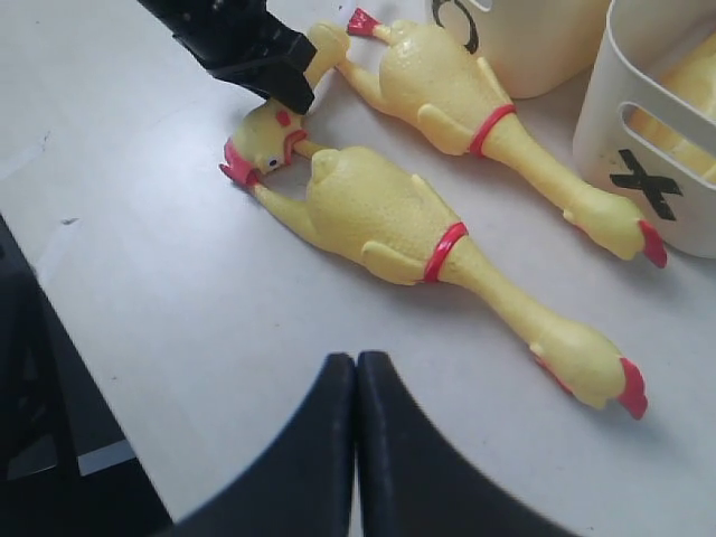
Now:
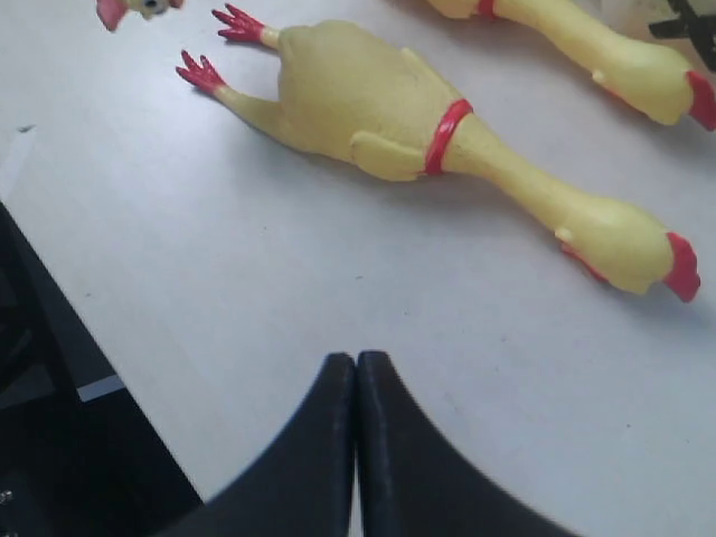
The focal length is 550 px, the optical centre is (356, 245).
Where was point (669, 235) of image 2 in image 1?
[622, 360]
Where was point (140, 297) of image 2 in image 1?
[160, 377]
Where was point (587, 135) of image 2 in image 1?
[559, 261]
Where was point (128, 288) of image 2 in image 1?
[150, 368]
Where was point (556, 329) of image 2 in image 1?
[529, 431]
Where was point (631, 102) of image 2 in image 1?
[595, 239]
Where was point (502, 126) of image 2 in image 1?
[488, 247]
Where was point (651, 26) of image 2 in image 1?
[612, 176]
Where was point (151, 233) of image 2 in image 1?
[175, 318]
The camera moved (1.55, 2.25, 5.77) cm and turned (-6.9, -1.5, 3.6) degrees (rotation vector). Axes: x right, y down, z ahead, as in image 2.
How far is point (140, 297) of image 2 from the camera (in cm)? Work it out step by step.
In image 1: (160, 377)
Lens distortion: small
With the camera's turn undone = (160, 377) rotated by (6.9, 1.5, -3.6) degrees = (187, 319)
Parallax in x = 187 - 140 = 47 px
Pixels from centre = 187 - 356 = -169 px
Depth = (focal length * move right - pixels from centre * move ahead) / parallax = (550 * 1.55 - (-169) * 5.77) / 47 = (852.5 - (-975.13)) / 47 = 1827.63 / 47 = 38.9 cm
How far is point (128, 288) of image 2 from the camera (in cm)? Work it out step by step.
In image 1: (150, 368)
Lens distortion: small
With the camera's turn undone = (150, 368) rotated by (6.9, 1.5, -3.6) degrees = (176, 311)
Parallax in x = 176 - 128 = 48 px
Pixels from centre = 176 - 356 = -180 px
Depth = (focal length * move right - pixels from centre * move ahead) / parallax = (550 * 1.55 - (-180) * 5.77) / 48 = (852.5 - (-1038.6)) / 48 = 1891.1 / 48 = 39.4 cm
